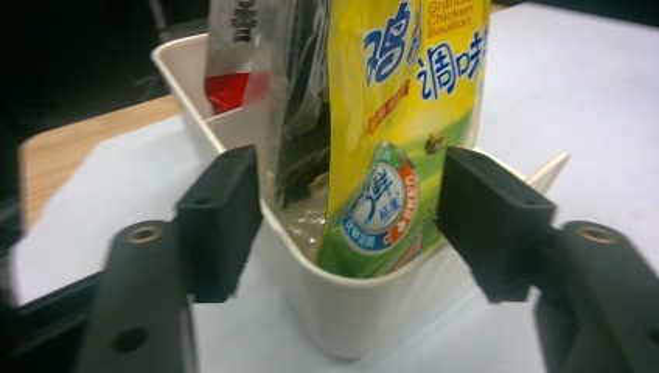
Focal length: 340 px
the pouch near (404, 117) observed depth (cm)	13.4
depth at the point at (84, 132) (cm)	36.1
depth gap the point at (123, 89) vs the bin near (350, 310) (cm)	141.5
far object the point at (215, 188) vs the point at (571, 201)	point at (571, 201)
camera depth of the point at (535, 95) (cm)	36.0
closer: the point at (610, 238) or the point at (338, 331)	point at (610, 238)
